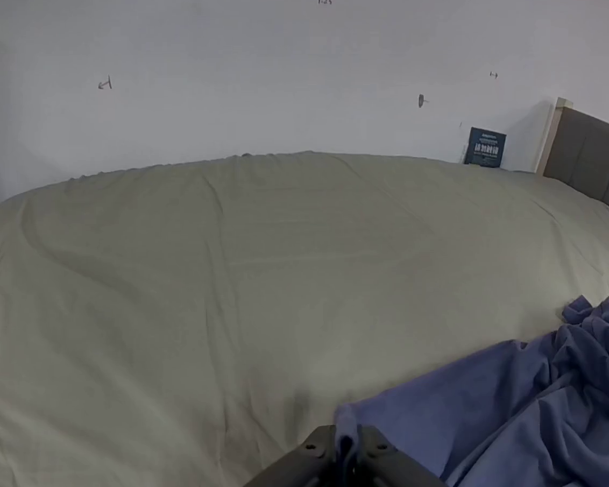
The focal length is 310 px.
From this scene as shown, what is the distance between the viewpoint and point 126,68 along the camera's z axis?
0.733m

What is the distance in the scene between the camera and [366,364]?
0.818 feet

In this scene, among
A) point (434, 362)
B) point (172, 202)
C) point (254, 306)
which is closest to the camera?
point (434, 362)

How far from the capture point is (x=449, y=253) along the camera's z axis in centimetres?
41.1

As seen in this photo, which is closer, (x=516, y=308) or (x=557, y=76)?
(x=516, y=308)

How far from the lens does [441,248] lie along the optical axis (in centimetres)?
42.0

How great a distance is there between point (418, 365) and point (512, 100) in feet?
3.763

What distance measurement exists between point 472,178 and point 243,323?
2.478 ft

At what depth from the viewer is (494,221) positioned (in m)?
0.521

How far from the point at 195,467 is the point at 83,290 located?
276 millimetres

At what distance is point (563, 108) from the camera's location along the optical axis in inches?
32.81

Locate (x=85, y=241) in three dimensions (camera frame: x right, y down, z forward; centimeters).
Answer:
(-36.4, -1.8, 43.2)

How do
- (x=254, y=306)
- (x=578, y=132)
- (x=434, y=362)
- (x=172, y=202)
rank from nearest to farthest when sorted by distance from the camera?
(x=434, y=362), (x=254, y=306), (x=172, y=202), (x=578, y=132)

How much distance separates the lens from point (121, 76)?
742 mm

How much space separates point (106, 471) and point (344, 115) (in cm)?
97.3

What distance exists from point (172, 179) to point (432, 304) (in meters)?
0.620

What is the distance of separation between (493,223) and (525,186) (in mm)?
403

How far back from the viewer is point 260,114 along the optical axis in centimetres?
87.3

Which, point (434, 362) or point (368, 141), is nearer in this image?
point (434, 362)

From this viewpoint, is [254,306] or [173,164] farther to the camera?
[173,164]

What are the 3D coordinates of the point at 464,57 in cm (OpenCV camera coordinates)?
(49.6, -65.1, 82.2)

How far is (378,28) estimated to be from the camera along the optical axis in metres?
0.770

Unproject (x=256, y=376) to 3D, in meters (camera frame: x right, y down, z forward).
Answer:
(-0.042, 0.109, 0.238)
